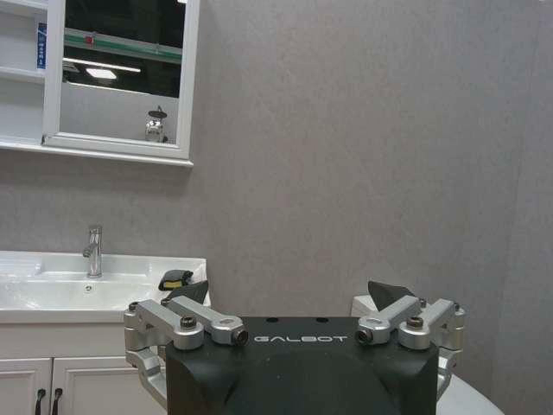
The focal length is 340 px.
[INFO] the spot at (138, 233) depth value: 4.3 feet
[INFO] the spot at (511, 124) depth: 5.2 feet
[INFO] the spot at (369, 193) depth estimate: 4.9 feet
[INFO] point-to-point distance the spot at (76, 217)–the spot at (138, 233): 0.7 feet
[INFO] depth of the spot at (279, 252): 4.7 feet
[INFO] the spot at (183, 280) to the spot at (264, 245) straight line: 1.4 feet
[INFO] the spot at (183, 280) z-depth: 3.6 feet
